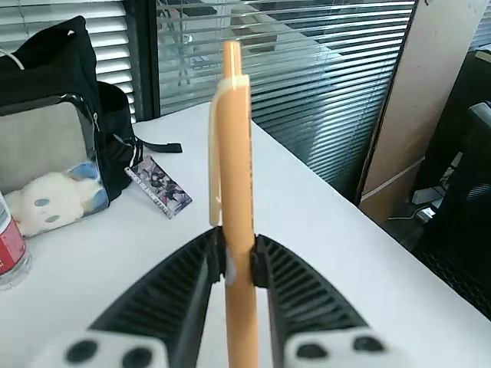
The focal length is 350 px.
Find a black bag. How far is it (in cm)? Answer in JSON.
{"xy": [61, 115], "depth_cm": 39.2}
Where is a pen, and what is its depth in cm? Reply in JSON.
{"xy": [234, 153], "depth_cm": 12.5}
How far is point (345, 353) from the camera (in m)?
0.075
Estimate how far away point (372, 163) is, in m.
1.109
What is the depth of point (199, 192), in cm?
55.4
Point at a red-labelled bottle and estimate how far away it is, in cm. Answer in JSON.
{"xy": [9, 253], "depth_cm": 37.8}
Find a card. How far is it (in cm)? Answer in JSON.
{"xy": [157, 188], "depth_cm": 51.9}
